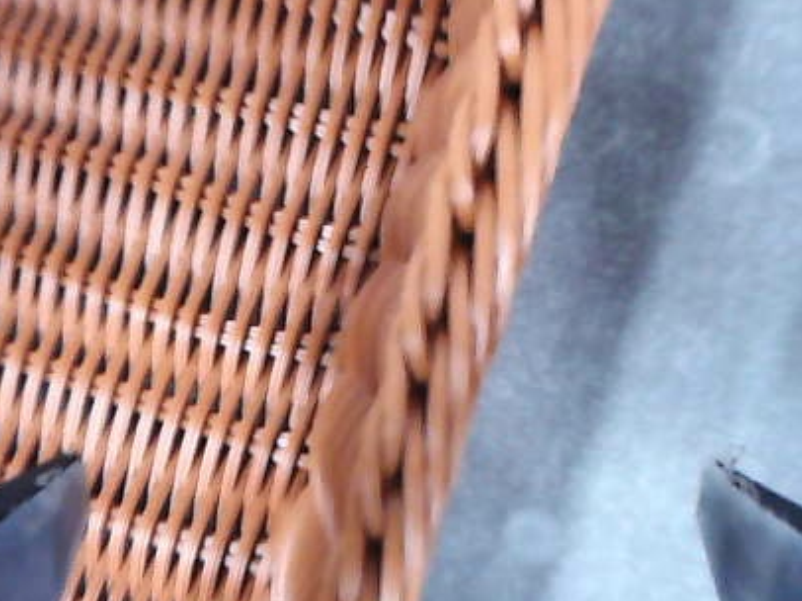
[request] hand lined up w/ the basket located at column 166, row 135 to within 1 inch? Answer in JSON.
[reply] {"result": false}
[request] Robot self-check: advance 2 inches in gripper direction; still short of the basket located at column 166, row 135? Answer in JSON.
[reply] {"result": true}
